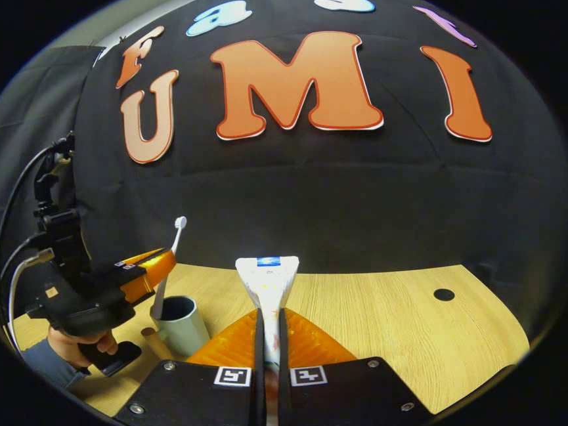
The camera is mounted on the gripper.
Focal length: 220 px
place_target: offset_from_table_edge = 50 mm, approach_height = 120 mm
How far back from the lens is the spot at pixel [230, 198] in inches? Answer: 19.4 in.
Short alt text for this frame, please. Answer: Gripper view of a tabletop workspace
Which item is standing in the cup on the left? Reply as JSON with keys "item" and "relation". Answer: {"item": "toothbrush", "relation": "in the cup"}
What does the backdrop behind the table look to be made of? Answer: Black fabric
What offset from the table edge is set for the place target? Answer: The place target's offset from the table edge is 50 mm.
